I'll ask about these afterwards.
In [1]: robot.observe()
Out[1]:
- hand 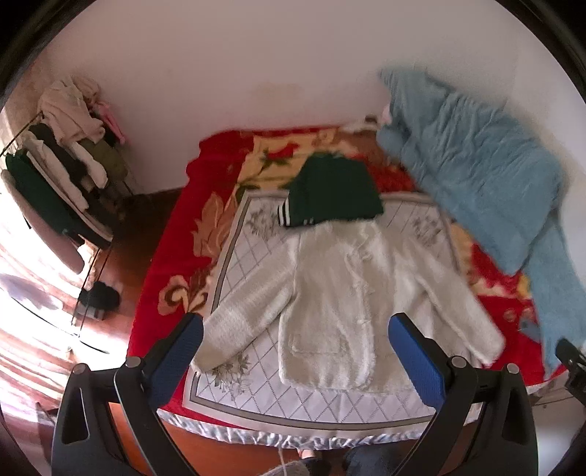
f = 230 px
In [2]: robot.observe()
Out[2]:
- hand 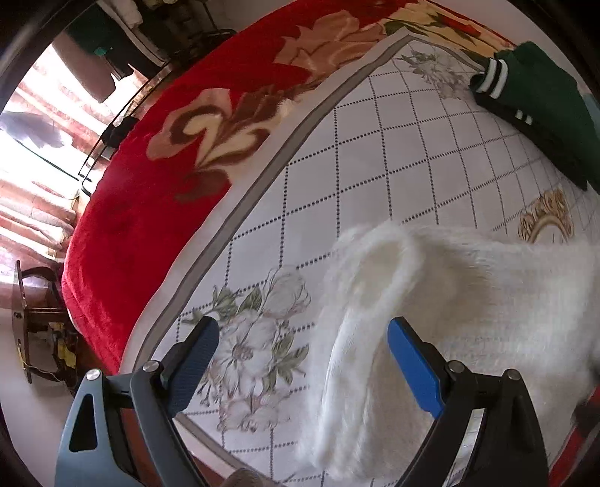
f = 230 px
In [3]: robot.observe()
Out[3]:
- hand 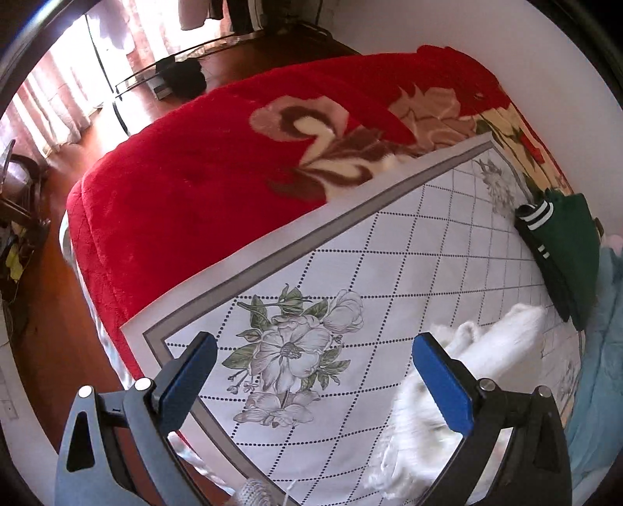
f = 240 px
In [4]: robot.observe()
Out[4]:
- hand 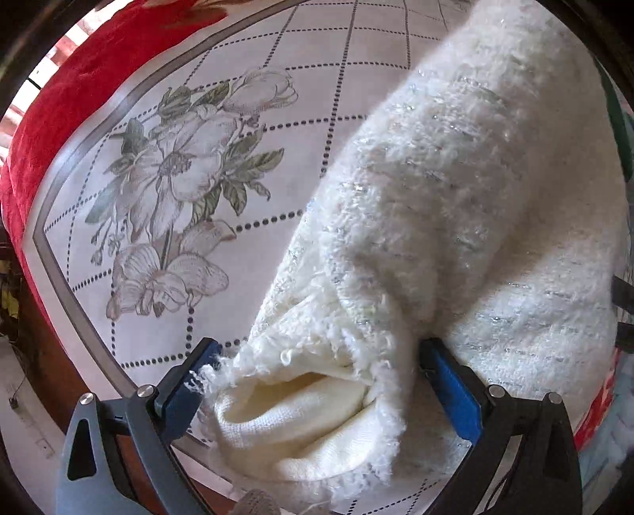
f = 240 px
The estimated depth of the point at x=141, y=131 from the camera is 4.2 inches.
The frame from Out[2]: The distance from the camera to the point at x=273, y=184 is 9.3 inches.
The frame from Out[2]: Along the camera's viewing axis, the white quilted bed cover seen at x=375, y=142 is 9.2 inches out.
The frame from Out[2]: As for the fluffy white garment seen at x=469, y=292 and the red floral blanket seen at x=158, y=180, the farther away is the red floral blanket.
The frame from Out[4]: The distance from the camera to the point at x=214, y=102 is 4.4 inches.
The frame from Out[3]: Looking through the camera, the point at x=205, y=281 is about 9.4 inches away.
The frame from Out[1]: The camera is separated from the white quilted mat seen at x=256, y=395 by 18.9 inches.
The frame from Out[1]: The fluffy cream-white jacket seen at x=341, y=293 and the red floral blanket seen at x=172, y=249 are 25.1 inches apart.
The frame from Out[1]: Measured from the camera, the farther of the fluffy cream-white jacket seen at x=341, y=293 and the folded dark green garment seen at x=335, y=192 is the folded dark green garment.
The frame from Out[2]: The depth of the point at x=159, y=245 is 9.5 inches.
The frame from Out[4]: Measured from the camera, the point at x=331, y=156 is 4.7 inches away.
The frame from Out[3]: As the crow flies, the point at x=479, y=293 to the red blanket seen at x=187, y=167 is 18.0 inches.
